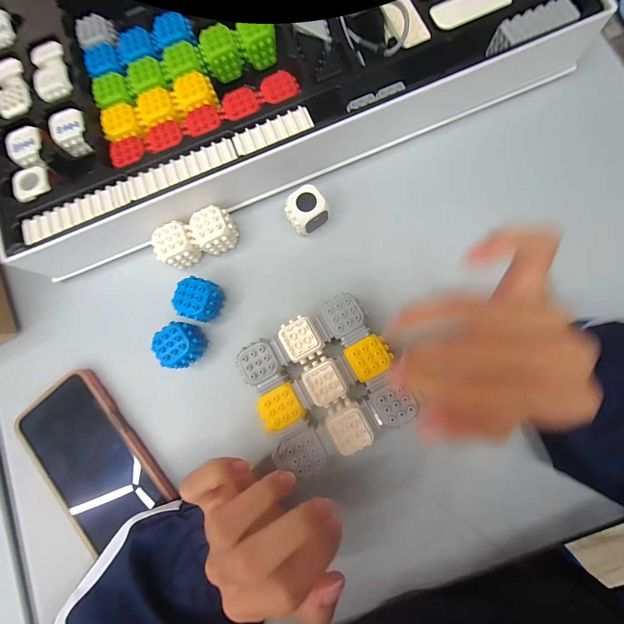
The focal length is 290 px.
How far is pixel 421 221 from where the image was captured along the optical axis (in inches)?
10.17

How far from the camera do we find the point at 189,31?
0.287 meters

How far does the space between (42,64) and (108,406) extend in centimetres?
33.6

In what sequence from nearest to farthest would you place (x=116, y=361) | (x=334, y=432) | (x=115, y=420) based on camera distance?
(x=334, y=432), (x=115, y=420), (x=116, y=361)

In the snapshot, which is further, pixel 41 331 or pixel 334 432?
pixel 41 331

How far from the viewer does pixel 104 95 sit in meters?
0.276

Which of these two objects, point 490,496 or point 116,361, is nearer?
point 490,496

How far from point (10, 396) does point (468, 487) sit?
0.435 meters

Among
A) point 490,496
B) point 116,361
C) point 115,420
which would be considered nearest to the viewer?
point 490,496

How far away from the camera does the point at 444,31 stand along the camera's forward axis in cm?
24.8

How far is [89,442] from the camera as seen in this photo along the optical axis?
0.267 meters

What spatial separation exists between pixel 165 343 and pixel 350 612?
0.257 meters

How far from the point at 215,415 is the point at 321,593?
0.158 meters

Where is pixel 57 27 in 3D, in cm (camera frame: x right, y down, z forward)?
(-24.9, -27.8, 28.5)

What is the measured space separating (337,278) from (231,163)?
5.32 inches

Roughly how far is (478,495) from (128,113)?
0.457m

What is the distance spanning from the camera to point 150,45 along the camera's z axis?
28.6cm

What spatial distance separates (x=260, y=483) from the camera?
0.510ft

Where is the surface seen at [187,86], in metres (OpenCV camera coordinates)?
(-0.115, -0.208, 0.268)

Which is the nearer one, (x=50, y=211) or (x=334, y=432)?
(x=334, y=432)

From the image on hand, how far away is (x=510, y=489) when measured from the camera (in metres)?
0.238

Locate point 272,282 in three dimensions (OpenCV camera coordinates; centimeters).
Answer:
(-3.8, -2.8, 27.9)

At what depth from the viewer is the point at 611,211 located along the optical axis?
1.050 ft
